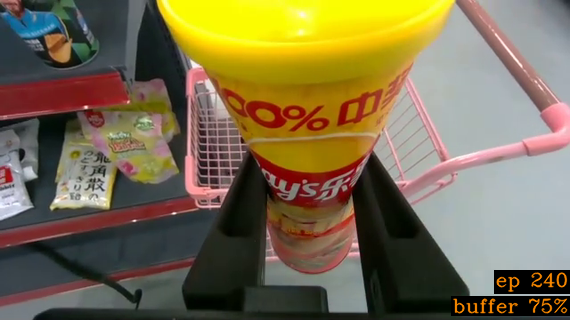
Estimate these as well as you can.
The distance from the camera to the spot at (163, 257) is 1037 millimetres.
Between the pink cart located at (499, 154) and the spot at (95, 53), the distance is 552 millimetres.
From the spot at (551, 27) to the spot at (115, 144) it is 2891 millimetres.
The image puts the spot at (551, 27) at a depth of 2082 millimetres.
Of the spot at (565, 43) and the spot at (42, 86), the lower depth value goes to the spot at (42, 86).
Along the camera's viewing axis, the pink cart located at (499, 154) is 400 millimetres out.
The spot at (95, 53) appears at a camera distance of 364 millimetres.
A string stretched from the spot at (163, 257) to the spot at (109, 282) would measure 197 millimetres.
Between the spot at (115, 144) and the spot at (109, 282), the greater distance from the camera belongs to the spot at (109, 282).
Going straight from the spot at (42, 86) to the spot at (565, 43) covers 2889 millimetres.
